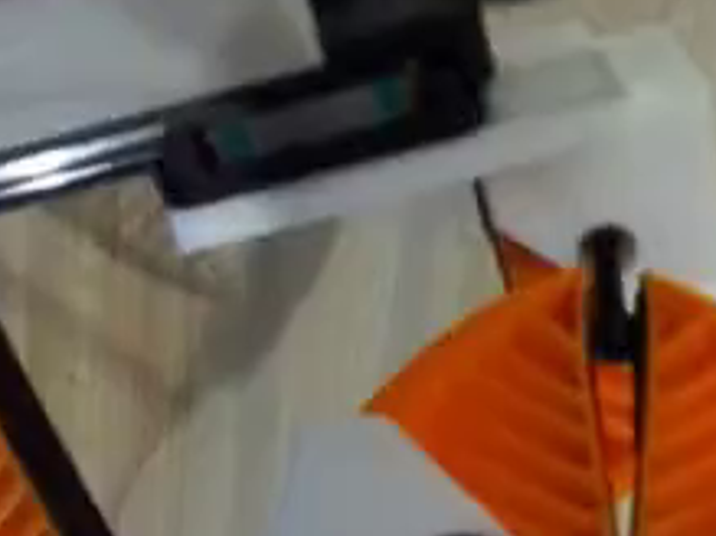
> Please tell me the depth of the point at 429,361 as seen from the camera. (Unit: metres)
0.161
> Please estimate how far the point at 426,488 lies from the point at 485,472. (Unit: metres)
0.012
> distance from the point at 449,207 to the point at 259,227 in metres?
0.196
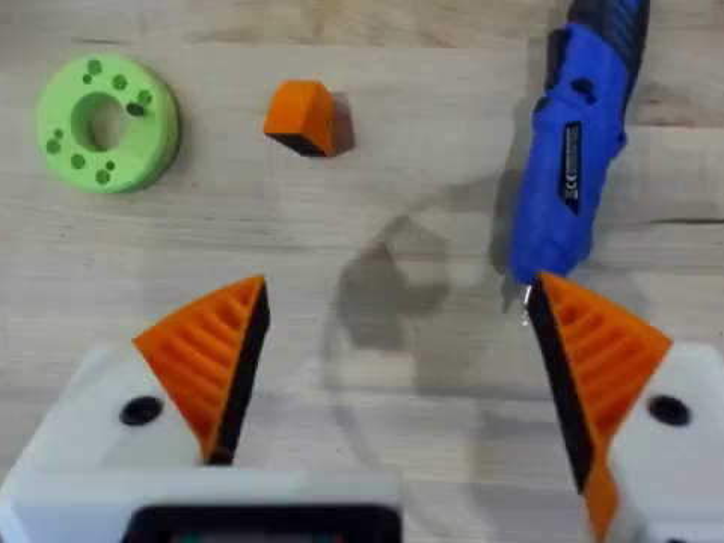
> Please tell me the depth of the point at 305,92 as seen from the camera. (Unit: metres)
0.298
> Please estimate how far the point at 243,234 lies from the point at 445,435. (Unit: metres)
0.189
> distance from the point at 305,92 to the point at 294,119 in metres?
0.028
